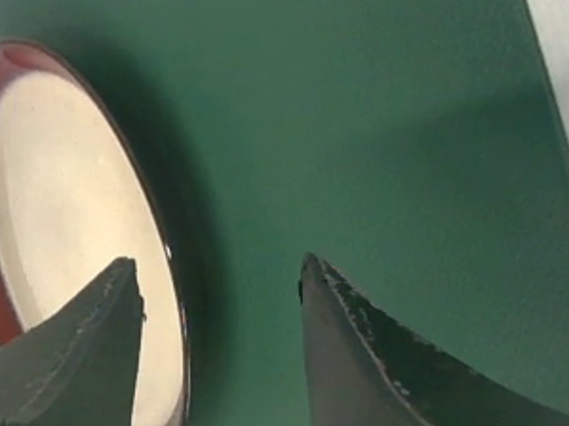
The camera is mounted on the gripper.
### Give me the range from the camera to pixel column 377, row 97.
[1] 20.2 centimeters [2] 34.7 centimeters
1

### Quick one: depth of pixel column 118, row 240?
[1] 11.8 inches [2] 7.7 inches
1

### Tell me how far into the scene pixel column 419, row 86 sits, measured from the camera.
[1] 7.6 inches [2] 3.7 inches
1

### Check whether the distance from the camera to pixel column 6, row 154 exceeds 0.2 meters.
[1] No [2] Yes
2

